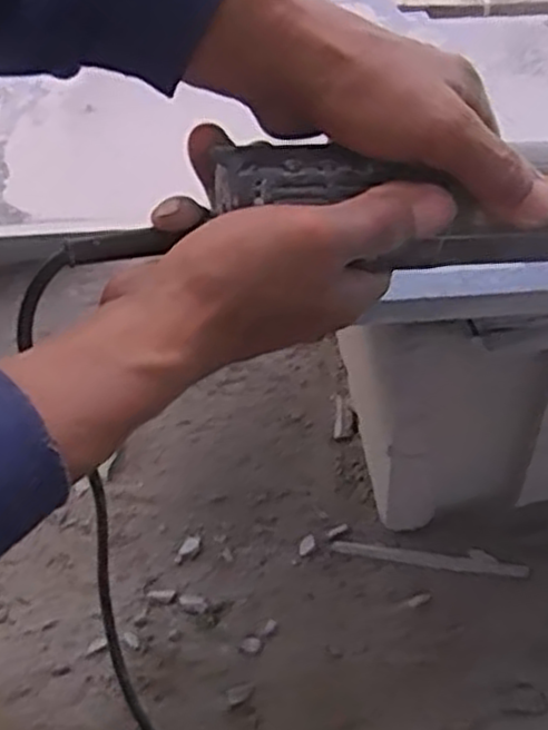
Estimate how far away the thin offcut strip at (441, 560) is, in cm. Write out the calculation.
Opposite edges: (329, 549), (529, 569)
True size: about 15.1 cm
Size in the image = sqrt((529 - 329)^2 + (569 - 549)^2) = 201 px
Focal length: about 840 px
Distance from the camera = focal length * true size / size in the image = 840 * 15.1 / 201 = 63.1 cm
